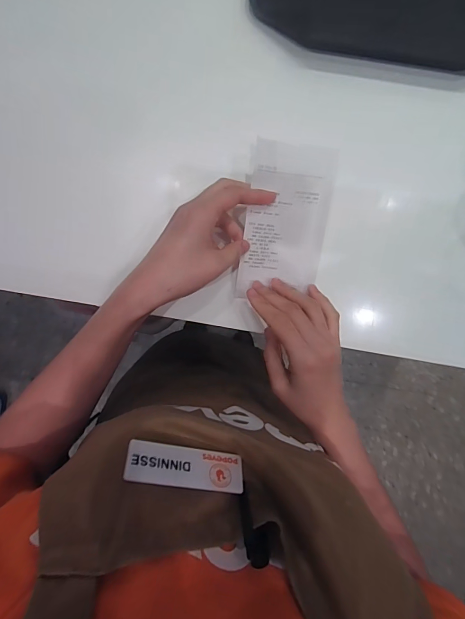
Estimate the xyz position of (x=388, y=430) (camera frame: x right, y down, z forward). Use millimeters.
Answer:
(620, 482, 1408)

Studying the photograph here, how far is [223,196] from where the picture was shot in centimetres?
30.5

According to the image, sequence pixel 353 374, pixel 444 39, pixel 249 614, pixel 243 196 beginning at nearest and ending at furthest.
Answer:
pixel 249 614
pixel 243 196
pixel 444 39
pixel 353 374

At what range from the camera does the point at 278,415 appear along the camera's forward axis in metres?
0.35

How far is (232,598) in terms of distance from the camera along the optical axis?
0.18 meters

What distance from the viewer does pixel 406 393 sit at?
1404mm

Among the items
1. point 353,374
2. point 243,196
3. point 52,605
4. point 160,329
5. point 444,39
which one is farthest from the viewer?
point 353,374

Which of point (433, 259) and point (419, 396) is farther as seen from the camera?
point (419, 396)

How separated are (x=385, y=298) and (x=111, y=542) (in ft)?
1.19

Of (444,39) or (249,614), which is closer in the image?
(249,614)

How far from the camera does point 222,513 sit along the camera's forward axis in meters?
0.21

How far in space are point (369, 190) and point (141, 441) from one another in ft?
1.16

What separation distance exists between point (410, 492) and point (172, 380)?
140.1 centimetres

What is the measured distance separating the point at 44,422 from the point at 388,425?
4.603 feet

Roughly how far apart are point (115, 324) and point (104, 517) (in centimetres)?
14.5

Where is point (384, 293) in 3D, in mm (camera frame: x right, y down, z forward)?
(177, -19, 415)

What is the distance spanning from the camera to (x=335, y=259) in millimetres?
429

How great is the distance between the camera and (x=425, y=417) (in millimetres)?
1422

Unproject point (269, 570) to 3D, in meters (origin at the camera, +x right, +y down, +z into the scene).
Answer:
(0.021, 0.147, 0.198)

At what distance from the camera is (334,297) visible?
1.425 ft

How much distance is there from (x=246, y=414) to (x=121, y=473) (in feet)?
0.42

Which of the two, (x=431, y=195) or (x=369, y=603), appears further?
(x=431, y=195)

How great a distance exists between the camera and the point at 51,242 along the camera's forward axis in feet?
4.30
